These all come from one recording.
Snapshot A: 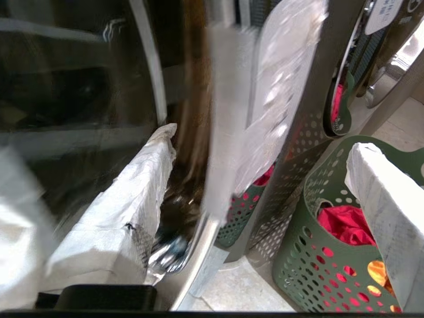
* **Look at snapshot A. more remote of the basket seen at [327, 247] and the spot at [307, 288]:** The spot at [307, 288].
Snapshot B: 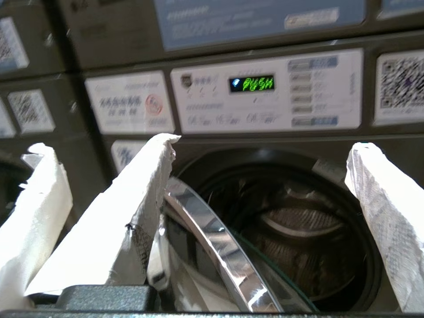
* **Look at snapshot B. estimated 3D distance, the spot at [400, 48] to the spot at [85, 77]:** 48 centimetres.
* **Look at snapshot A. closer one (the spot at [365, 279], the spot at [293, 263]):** The spot at [365, 279].
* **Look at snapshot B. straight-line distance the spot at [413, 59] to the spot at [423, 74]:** 2 centimetres.
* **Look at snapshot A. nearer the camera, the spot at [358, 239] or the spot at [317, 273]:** The spot at [317, 273].
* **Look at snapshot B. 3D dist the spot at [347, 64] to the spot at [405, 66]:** 7 centimetres.
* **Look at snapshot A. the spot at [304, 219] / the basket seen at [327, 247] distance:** 5 centimetres.
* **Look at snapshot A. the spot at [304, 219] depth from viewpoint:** 41 centimetres.
